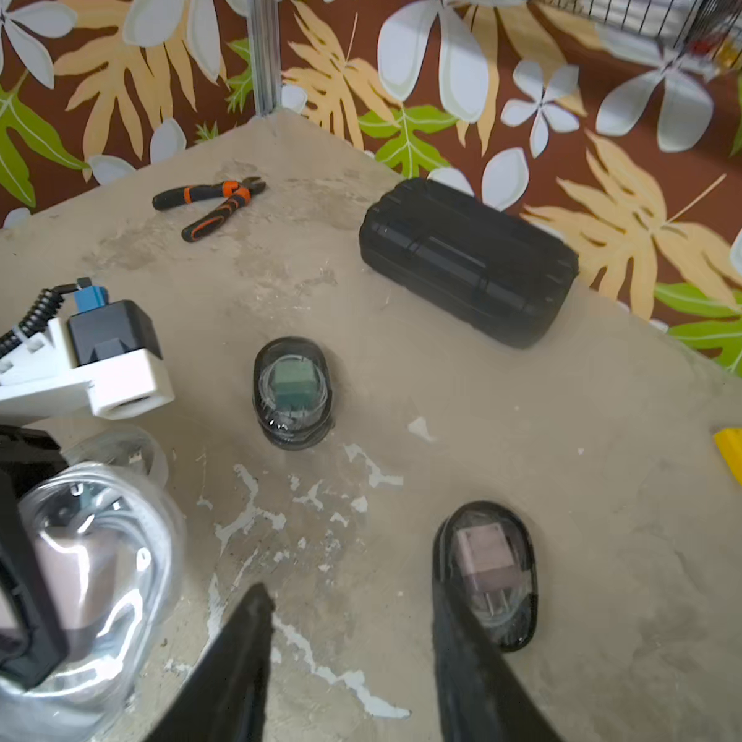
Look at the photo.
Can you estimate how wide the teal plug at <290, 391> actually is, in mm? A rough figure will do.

47

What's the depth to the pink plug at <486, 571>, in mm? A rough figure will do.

326

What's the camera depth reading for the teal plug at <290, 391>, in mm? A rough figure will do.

400

